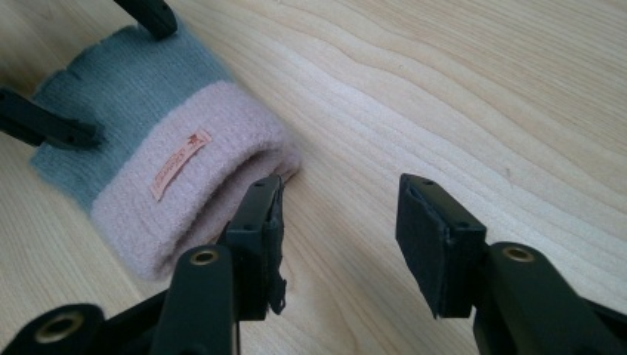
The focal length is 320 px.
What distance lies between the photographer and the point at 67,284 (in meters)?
0.154

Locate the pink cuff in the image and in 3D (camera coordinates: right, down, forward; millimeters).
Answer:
(192, 200), at (-44, 8, 117)

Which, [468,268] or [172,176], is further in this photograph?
[172,176]

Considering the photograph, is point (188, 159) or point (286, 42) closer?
point (188, 159)

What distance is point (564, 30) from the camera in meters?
0.166

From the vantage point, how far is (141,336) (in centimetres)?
6.1

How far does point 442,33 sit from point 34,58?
0.264m

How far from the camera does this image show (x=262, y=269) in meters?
0.071

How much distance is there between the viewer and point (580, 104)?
0.150 m

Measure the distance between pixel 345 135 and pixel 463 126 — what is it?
0.057 m

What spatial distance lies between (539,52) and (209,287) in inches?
7.51

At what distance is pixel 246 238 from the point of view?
70mm

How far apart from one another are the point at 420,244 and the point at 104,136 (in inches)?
6.58

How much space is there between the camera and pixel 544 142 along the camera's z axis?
0.479 ft

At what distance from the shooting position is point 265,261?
7.2 centimetres

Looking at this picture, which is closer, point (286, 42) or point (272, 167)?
point (272, 167)

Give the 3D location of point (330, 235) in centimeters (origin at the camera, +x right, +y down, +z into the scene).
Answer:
(0.8, 2.6, 14.5)

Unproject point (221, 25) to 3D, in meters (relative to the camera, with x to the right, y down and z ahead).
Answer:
(-0.059, -0.096, 0.204)
